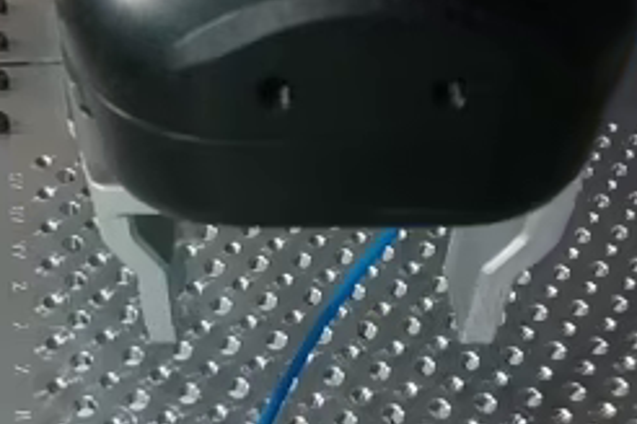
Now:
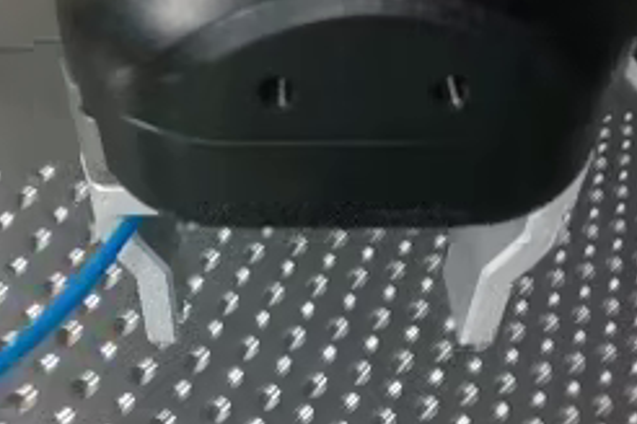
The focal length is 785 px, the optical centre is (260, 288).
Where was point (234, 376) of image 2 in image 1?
out of view
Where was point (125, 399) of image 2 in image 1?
[626, 279]
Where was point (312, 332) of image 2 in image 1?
out of view
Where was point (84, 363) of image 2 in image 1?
[593, 254]
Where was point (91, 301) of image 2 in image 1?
[592, 214]
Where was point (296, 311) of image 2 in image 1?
out of view
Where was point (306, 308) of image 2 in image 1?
out of view
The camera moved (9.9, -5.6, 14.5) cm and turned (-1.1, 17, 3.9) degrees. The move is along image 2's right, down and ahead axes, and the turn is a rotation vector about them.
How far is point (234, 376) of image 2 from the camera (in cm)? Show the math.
Same point in image 1: out of view, so can't triangulate
Depth by eye: about 27.5 cm
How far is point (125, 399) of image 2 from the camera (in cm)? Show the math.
Same point in image 1: (626, 279)
Lens distortion: small
Without the rotation = (626, 279) rotated by (1.1, -17, -3.9) degrees = (369, 250)
Disparity in x = 369 - 125 = 244 px
Pixels from centre = 369 - 260 = 109 px
Depth = (focal length * move right - pixels from centre * move ahead) / disparity = (785 * 9.9 - 109 * 14.5) / 244 = (7771.5 - 1580.5) / 244 = 6191 / 244 = 25.4 cm
